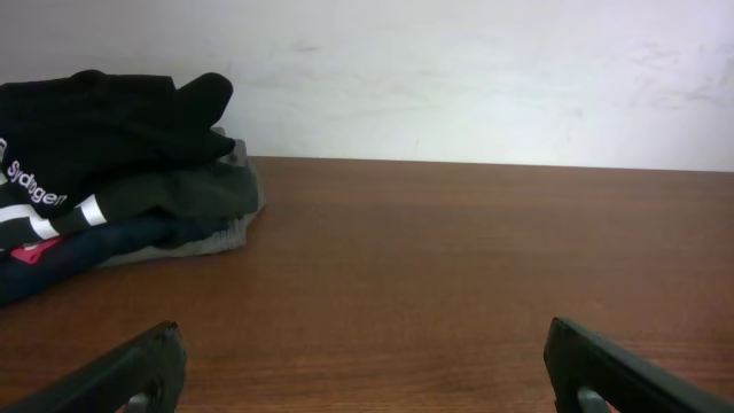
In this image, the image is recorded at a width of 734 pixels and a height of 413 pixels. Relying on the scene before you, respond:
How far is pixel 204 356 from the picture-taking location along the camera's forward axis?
28.2 centimetres

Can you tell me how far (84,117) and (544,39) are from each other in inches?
23.01

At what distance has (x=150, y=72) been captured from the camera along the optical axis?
0.536m

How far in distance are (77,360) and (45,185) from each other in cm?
13.3

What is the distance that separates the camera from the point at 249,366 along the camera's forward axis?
0.277 meters

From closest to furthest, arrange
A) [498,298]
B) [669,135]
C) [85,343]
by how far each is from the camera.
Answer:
[85,343] → [498,298] → [669,135]

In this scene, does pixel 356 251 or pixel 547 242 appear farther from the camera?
pixel 547 242

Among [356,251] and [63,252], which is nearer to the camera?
[63,252]

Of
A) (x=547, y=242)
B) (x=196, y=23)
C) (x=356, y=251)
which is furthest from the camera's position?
(x=196, y=23)

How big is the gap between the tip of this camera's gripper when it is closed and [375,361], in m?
0.211

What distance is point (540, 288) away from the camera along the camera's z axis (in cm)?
37.6

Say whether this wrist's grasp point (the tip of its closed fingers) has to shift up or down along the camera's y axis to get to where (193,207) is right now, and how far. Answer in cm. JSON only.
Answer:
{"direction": "up", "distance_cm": 3.4}

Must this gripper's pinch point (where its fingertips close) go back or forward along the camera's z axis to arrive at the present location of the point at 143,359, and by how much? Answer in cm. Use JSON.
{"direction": "back", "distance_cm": 1.7}

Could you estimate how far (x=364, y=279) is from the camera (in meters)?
0.369

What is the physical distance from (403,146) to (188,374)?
0.458 metres

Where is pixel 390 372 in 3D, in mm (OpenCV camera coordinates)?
(17, 125, 281)

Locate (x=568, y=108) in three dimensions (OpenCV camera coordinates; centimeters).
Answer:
(33.0, -16.3, 61.1)

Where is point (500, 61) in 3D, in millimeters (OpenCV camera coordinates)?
(201, -222, 564)

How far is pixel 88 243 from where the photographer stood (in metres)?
0.309

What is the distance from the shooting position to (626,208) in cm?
54.3

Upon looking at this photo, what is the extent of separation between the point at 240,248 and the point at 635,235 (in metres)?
0.491

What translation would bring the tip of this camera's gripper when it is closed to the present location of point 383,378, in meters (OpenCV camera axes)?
(0.012, 0.094, 0.182)

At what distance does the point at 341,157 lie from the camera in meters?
0.623

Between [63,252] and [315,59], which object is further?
[315,59]

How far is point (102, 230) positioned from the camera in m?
0.311

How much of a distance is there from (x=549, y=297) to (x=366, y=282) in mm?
182

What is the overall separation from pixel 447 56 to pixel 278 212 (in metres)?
0.340
